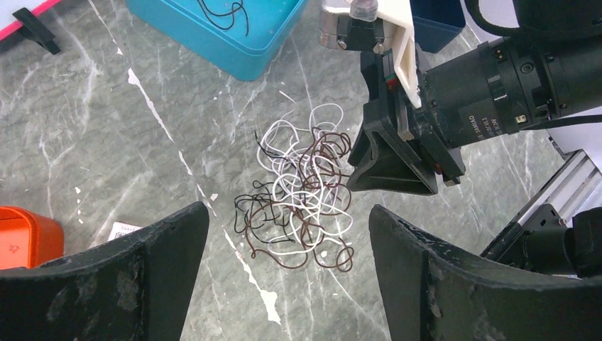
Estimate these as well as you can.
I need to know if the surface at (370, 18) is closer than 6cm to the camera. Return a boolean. False
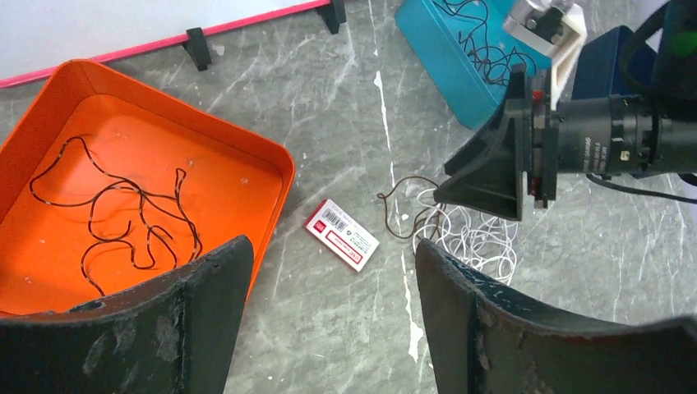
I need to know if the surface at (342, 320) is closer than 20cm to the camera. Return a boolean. False
